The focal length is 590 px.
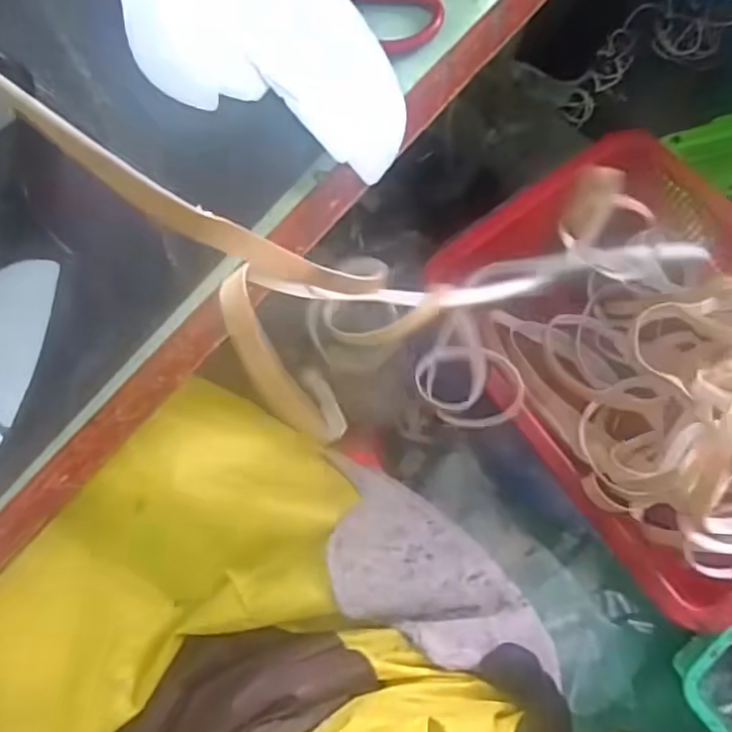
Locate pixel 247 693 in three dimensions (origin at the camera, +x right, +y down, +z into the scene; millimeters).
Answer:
(-66, 180, 340)

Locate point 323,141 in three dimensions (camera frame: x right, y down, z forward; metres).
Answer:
(-0.025, -0.131, 0.333)

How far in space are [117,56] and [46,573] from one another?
31.1cm

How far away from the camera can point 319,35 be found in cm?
34.3

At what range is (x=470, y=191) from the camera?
3.460 feet

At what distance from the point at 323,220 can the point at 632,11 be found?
3.954 ft

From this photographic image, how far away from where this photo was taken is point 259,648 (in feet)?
1.246

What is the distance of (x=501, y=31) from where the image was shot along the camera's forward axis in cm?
40.2

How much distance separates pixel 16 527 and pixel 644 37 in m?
1.410

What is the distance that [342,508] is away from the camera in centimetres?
39.5

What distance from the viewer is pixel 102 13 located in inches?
13.23

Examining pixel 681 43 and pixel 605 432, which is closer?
pixel 605 432

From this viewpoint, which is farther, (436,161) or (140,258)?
(436,161)

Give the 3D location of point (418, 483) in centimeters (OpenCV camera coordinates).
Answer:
(9.0, 20.2, 105.4)

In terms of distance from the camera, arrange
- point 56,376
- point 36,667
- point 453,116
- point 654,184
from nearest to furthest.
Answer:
point 56,376 < point 36,667 < point 654,184 < point 453,116

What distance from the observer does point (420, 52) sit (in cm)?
36.7

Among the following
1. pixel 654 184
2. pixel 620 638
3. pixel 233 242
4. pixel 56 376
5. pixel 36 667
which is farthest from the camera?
pixel 620 638

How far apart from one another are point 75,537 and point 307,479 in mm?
145

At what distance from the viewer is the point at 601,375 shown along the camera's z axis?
63.8 centimetres

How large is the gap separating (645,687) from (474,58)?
3.447 ft

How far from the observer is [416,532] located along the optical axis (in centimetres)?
39.7

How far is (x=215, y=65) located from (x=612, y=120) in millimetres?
1078

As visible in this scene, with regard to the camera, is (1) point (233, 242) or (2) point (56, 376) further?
(2) point (56, 376)
